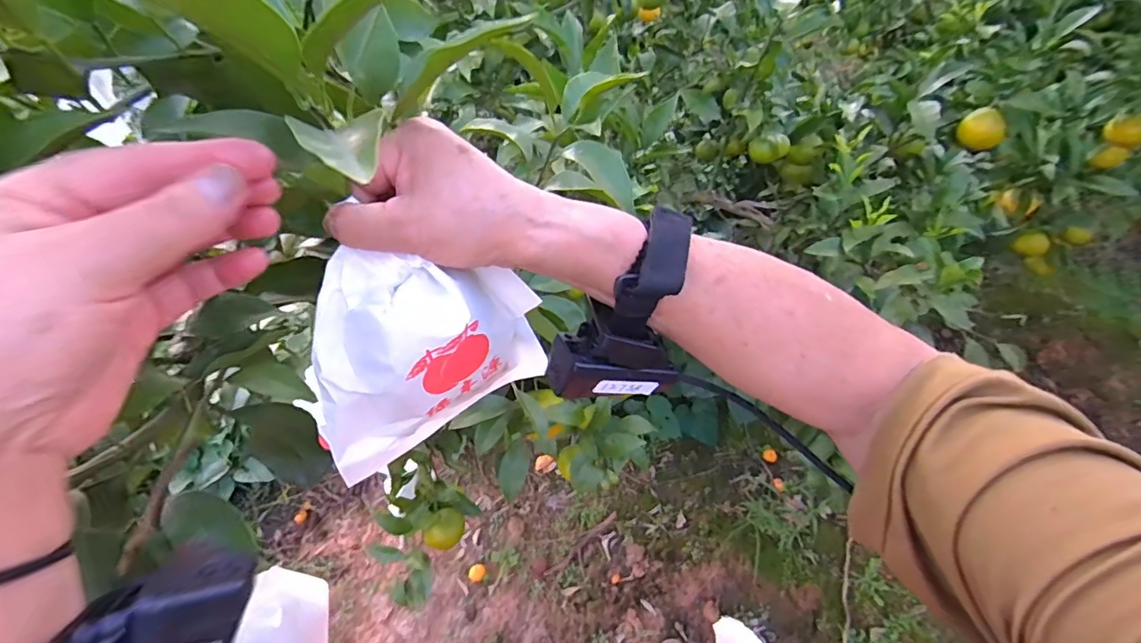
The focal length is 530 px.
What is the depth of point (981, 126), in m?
0.773
